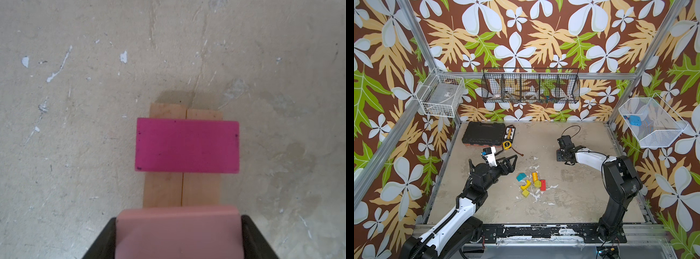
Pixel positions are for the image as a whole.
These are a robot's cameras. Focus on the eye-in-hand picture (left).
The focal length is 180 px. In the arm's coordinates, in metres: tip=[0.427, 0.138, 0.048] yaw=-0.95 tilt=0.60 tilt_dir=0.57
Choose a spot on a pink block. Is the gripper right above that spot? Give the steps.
Pink block: at (178, 247)
Going straight down, the gripper lands at: (173, 229)
Gap right in the image: about 0.002 m
Gap up in the image: about -0.001 m
Image right, in the arm's axes = (cos(yaw), sin(yaw)) = (cos(-0.95), sin(-0.95)) = (0.582, -0.813)
Image up, in the arm's axes = (-sin(yaw), cos(yaw)) = (0.813, 0.582)
Move = gap right * image right + gap up * image up = 0.002 * (0.582, -0.813) + (-0.001) * (0.813, 0.582) = (0.000, -0.002) m
Target = tip + move = (0.427, 0.138) + (0.000, -0.002) = (0.427, 0.136) m
Length of the move = sqrt(0.000^2 + (-0.002)^2) = 0.002 m
Lined up (within 0.02 m)? 0.002 < 0.02, so yes
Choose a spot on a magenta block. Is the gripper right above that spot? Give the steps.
Magenta block: at (187, 145)
Going straight down, the gripper lands at: (173, 229)
Gap right in the image: about 0.007 m
Gap up in the image: about 0.041 m
Image right, in the arm's axes = (cos(yaw), sin(yaw)) = (cos(-0.95), sin(-0.95)) = (0.582, -0.813)
Image up, in the arm's axes = (-sin(yaw), cos(yaw)) = (0.813, 0.582)
Move = gap right * image right + gap up * image up = 0.007 * (0.582, -0.813) + 0.041 * (0.813, 0.582) = (0.037, 0.018) m
Target = tip + move = (0.427, 0.138) + (0.037, 0.018) = (0.464, 0.156) m
Length of the move = sqrt(0.037^2 + 0.018^2) = 0.041 m
Lined up (within 0.02 m)? 0.041 >= 0.02, so no
